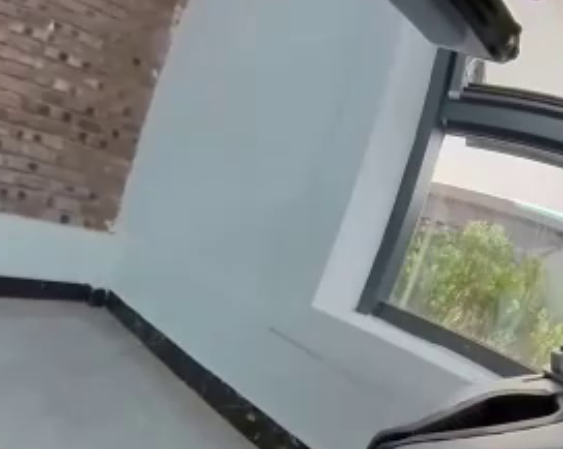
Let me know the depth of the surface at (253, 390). 71.3 centimetres.
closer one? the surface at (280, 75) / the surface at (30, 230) The surface at (280, 75).
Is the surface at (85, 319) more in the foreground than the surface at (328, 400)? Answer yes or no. No.
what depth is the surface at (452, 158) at 98.4 centimetres.
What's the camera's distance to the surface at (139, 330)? 108.3 centimetres.
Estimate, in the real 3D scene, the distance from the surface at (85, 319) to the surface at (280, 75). 114.3 centimetres.
